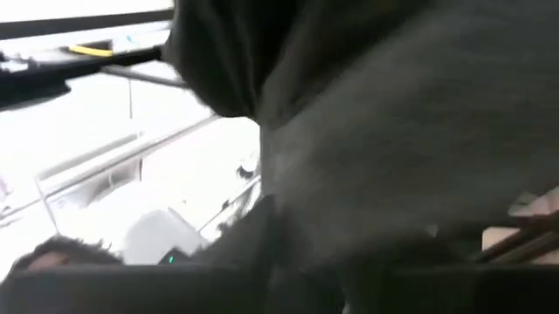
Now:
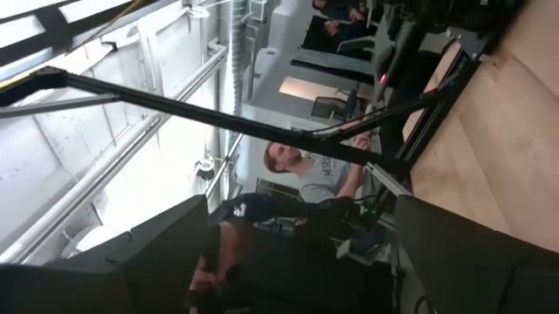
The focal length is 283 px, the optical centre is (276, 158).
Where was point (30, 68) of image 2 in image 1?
[149, 34]
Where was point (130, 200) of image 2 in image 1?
[172, 170]
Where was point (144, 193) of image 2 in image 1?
[186, 169]
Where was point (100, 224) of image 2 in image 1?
[139, 181]
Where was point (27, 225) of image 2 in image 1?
[84, 158]
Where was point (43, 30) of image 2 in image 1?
[173, 6]
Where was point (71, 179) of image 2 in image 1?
[133, 133]
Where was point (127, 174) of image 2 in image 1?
[180, 146]
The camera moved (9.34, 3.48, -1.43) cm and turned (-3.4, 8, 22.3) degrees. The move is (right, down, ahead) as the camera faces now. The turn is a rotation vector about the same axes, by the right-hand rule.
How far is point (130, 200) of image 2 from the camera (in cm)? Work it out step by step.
Same point in image 1: (172, 170)
Lens distortion: small
Corrected for the turn = (172, 170) rotated by (3.4, -8, -22.3) degrees = (136, 202)
Shift in x = 136 − 130 = 6 px, too small to triangulate
Estimated depth ≈ 346.4 cm
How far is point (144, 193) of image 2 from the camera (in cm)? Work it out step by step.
Same point in image 1: (186, 169)
Lens distortion: small
Corrected for the turn = (186, 169) rotated by (3.4, -8, -22.3) degrees = (150, 196)
Shift in x = 150 − 144 = 6 px, too small to triangulate
Estimated depth ≈ 370.3 cm
